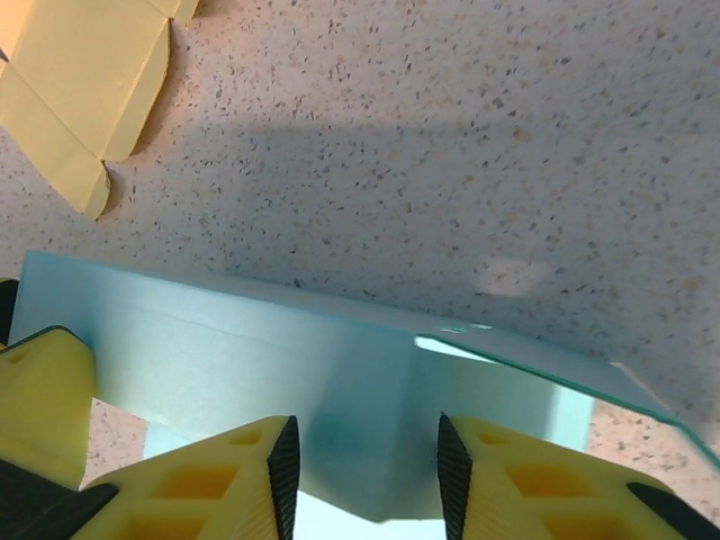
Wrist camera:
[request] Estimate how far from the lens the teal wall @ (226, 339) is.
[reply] Looks like 11.3 centimeters.
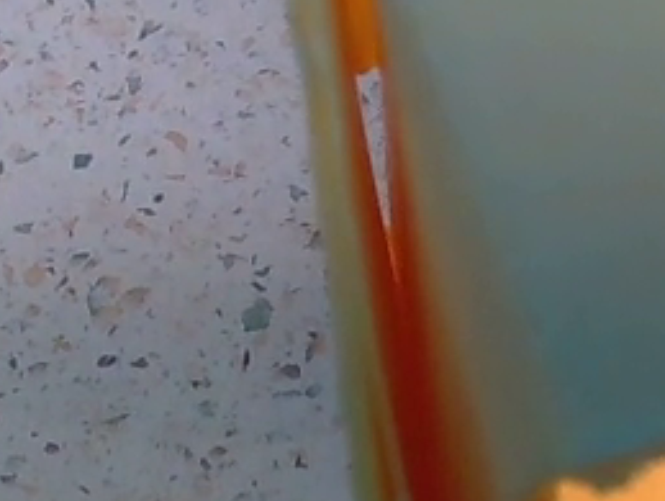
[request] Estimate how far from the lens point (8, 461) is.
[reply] Looks like 14.5 centimeters.
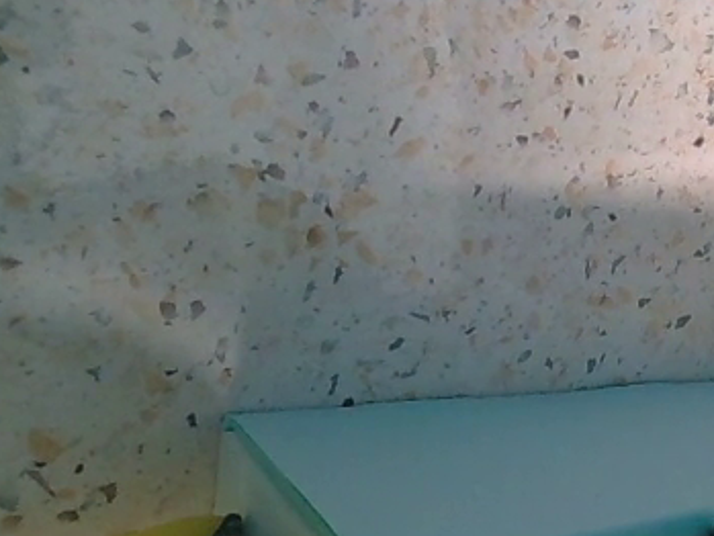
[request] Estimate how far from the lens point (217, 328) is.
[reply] Looks like 9.8 centimeters.
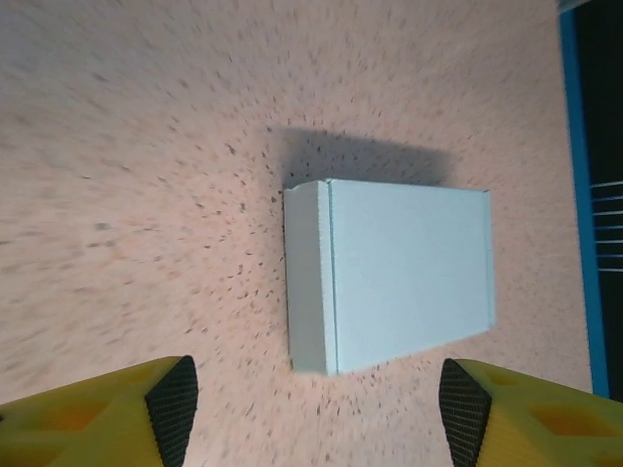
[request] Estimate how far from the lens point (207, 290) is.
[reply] Looks like 20.7 centimeters.
